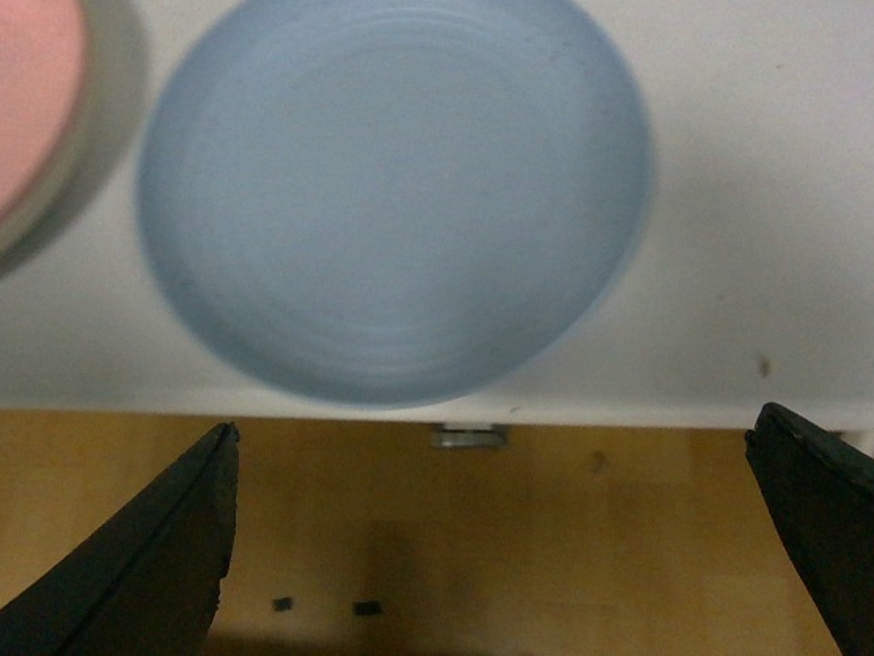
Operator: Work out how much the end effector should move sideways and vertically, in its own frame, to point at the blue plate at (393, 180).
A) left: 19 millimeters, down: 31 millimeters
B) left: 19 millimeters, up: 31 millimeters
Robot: A
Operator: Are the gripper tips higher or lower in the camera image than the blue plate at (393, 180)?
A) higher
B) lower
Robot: B
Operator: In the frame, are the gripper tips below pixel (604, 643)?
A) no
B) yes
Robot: A
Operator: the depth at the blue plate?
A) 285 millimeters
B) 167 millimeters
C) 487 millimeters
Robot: A
